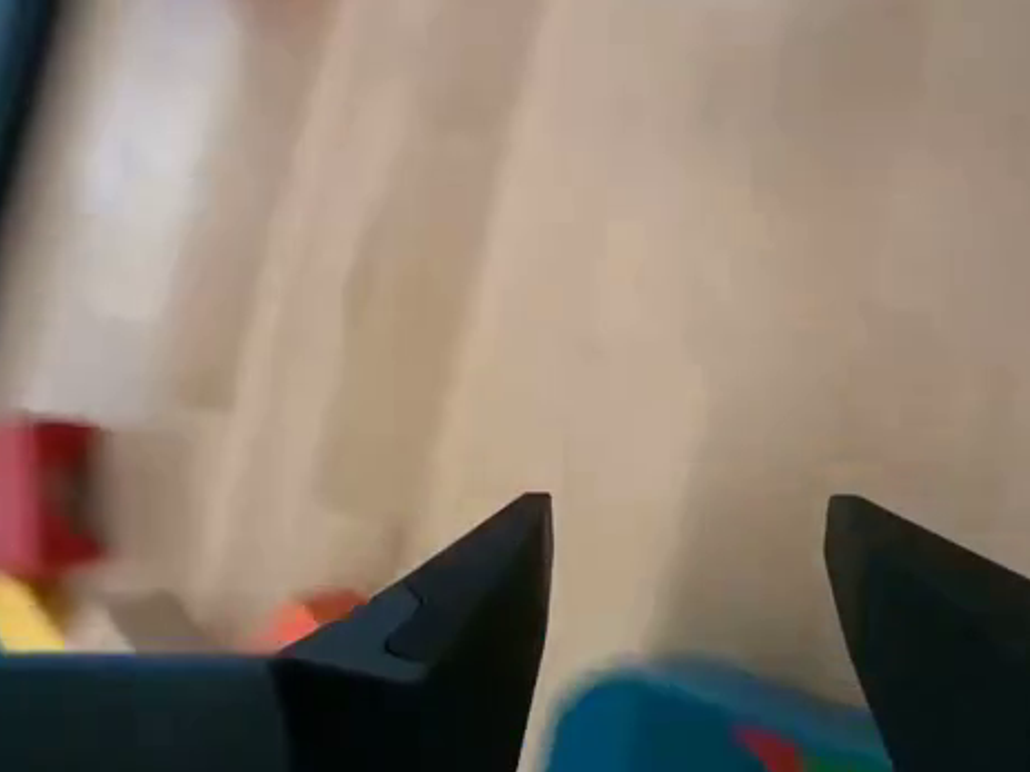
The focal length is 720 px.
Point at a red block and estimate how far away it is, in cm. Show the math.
Location: (32, 530)
Opposite edges: (36, 419), (36, 581)
Size in pixels = 581 - 419 = 162 px
Actual size ≈ 6.4 cm
Distance from the camera = focal length * actual size / size in pixels = 720 * 6.4 / 162 = 28.4 cm
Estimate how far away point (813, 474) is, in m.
0.234
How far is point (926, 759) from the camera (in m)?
0.078
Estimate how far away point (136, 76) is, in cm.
32.4
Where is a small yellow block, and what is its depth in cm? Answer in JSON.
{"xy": [3, 601], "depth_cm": 28.6}
